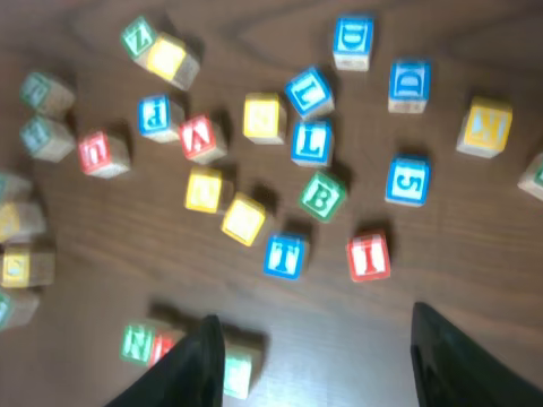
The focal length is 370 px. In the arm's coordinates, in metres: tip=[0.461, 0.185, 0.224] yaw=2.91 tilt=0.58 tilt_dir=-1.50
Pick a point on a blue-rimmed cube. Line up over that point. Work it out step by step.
Blue-rimmed cube: at (411, 75)
Where the gripper would land: (354, 276)
Gap right in the picture: about 0.047 m
Gap up in the picture: about 0.159 m
Picture right, in the arm's axes = (cos(yaw), sin(yaw)) = (cos(2.91), sin(2.91)) = (-0.973, 0.230)
Picture up, in the arm's axes = (-sin(yaw), cos(yaw)) = (-0.230, -0.973)
Move = gap right * picture right + gap up * picture up = 0.047 * (-0.973, 0.230) + 0.159 * (-0.230, -0.973) = (-0.082, -0.144) m
Goal = tip + move = (0.461, 0.185) + (-0.082, -0.144) = (0.379, 0.041) m
Length of the move = sqrt((-0.082)^2 + (-0.144)^2) = 0.166 m
Lined up before moving (within 0.02 m)? 0.166 >= 0.02, so no
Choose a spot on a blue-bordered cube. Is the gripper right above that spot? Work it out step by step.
Blue-bordered cube: at (352, 34)
Where the gripper would land: (354, 276)
Gap right in the picture: about 0.001 m
Gap up in the picture: about 0.197 m
Picture right, in the arm's axes = (cos(yaw), sin(yaw)) = (cos(2.91), sin(2.91)) = (-0.973, 0.230)
Picture up, in the arm's axes = (-sin(yaw), cos(yaw)) = (-0.230, -0.973)
Move = gap right * picture right + gap up * picture up = 0.001 * (-0.973, 0.230) + 0.197 * (-0.230, -0.973) = (-0.046, -0.191) m
Goal = tip + move = (0.461, 0.185) + (-0.046, -0.191) = (0.415, -0.006) m
Length of the move = sqrt((-0.046)^2 + (-0.191)^2) = 0.196 m
Lined up (within 0.02 m)? 0.196 >= 0.02, so no
